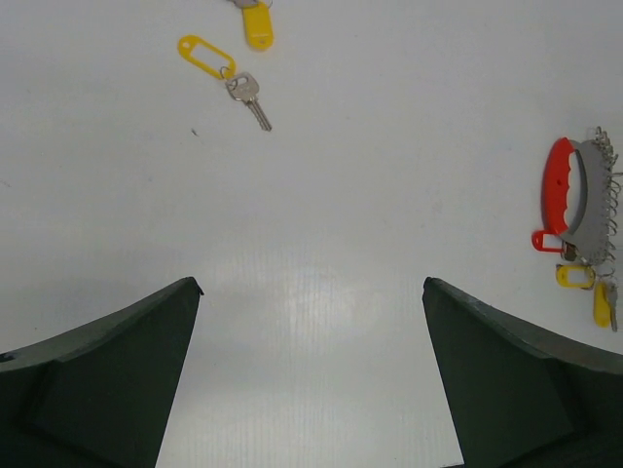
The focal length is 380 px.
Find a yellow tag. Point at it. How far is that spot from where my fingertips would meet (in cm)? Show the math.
Where the fingertips would meet: at (308, 284), depth ≈ 14.9 cm
Yellow tag: at (258, 26), depth ≈ 32.2 cm
Ahead = object depth − fingertip depth = 32.2 − 14.9 = 17.3 cm
Right of the fingertips ≈ -4.5 cm
Down from the fingertips ≈ -19.8 cm
Distance = √(ahead² + right² + down²) = √(17.3² + (-4.5)² + (-19.8)²) = 26.7 cm
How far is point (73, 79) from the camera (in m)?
0.28
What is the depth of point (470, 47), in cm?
39.9
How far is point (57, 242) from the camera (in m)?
0.26
